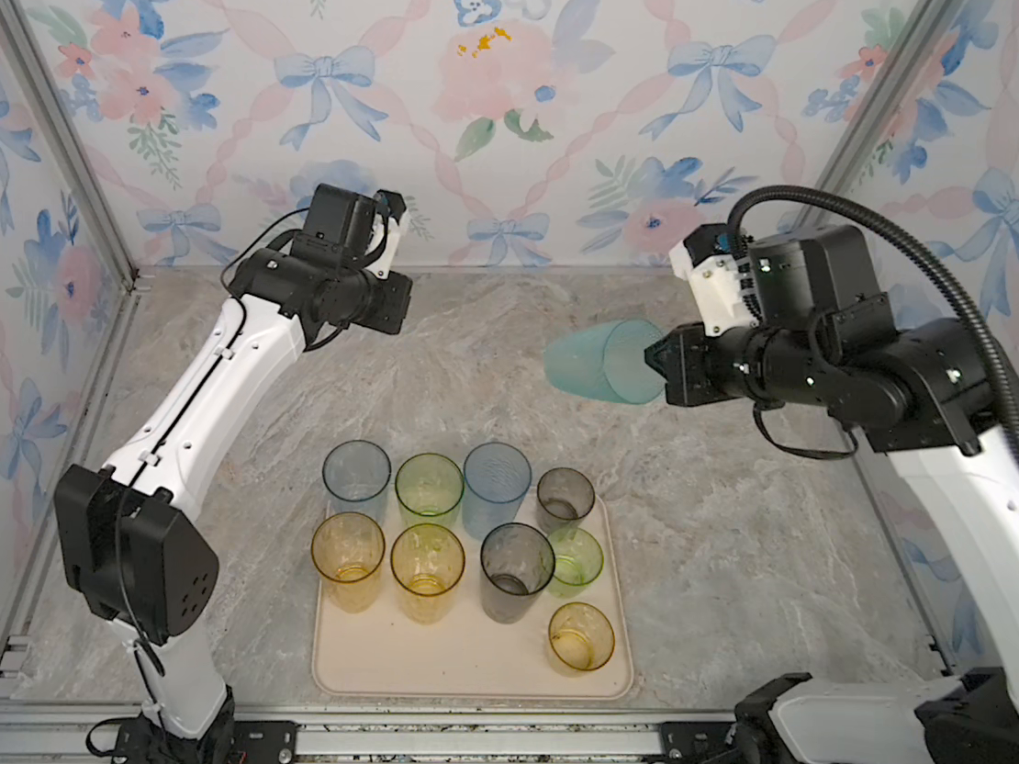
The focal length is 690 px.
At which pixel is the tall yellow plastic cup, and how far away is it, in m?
(418, 560), 0.823 m
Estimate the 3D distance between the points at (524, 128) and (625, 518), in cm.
60.4
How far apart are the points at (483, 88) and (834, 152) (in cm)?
57.8
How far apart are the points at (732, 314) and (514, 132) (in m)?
0.605
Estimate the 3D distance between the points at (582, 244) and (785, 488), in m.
0.524
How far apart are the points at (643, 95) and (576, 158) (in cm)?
13.7
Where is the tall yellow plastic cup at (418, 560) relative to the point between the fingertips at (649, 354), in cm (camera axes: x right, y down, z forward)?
-22.6, 24.9, 15.1
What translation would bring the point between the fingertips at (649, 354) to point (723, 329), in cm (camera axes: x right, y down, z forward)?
2.8, -2.3, -9.9
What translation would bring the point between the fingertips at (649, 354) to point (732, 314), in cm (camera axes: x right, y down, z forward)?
3.3, -3.5, -10.4
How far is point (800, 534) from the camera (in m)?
0.933
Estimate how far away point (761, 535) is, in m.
0.932
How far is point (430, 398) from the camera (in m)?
1.075
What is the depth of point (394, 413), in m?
1.057
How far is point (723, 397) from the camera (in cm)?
57.9
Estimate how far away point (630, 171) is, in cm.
113.7
